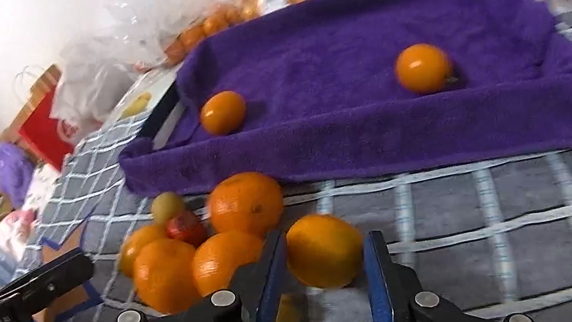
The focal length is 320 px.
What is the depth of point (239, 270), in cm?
9.1
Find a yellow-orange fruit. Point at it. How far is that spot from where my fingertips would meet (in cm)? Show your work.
Where the fingertips would meet: pixel (328, 246), depth ≈ 12.9 cm
Yellow-orange fruit: pixel (323, 249), depth ≈ 11.8 cm
Forward = object depth - fingertip depth = 11.8 - 12.9 = -1.1 cm
Right of the fingertips ≈ -0.2 cm
Down from the fingertips ≈ -0.2 cm
Distance = sqrt(forward^2 + right^2 + down^2) = sqrt((-1.1)^2 + (-0.2)^2 + (-0.2)^2) = 1.1 cm
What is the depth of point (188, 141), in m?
0.258
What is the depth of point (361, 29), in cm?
28.1
